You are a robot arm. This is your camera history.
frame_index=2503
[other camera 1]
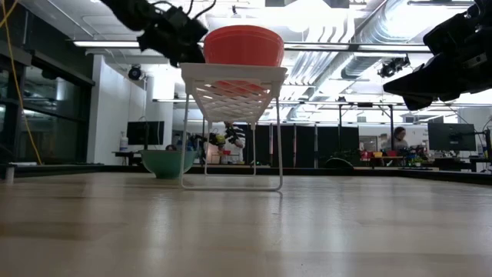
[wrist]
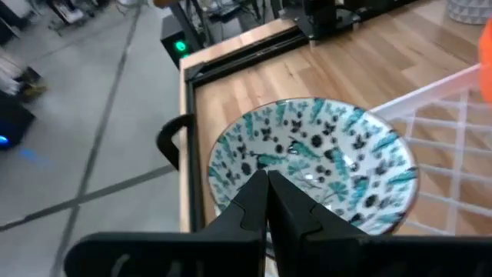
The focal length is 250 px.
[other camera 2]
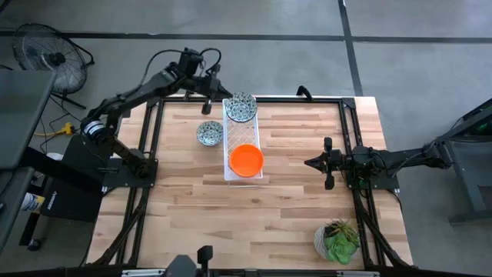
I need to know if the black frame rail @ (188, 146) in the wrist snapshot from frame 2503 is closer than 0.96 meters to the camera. yes
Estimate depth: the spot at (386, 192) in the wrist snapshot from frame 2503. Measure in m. 0.15 meters
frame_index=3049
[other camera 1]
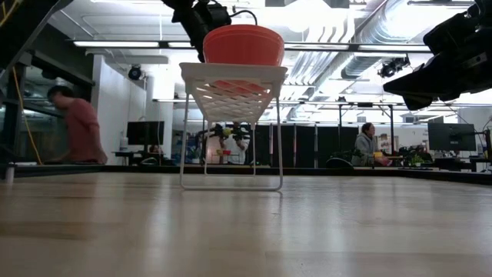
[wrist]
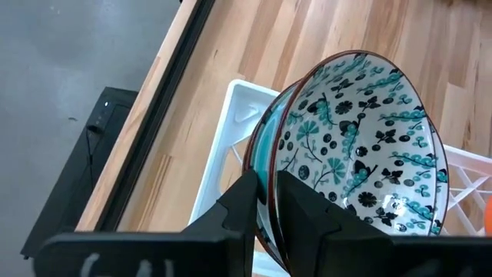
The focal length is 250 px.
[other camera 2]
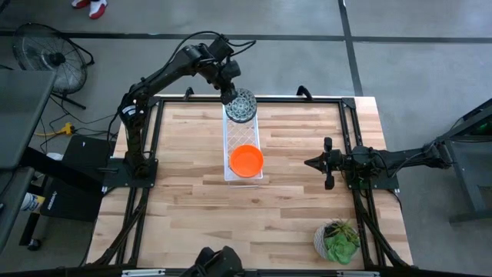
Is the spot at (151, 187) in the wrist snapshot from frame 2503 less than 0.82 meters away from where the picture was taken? no
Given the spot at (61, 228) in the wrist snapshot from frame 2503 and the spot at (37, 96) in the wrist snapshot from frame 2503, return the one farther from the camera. the spot at (37, 96) in the wrist snapshot from frame 2503
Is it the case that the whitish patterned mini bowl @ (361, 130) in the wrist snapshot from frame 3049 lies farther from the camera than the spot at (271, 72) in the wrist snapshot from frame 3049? no
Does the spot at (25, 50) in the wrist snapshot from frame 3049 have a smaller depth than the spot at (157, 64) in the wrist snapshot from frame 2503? yes
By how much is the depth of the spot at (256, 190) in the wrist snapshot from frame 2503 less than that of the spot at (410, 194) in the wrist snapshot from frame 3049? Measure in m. 0.06 meters
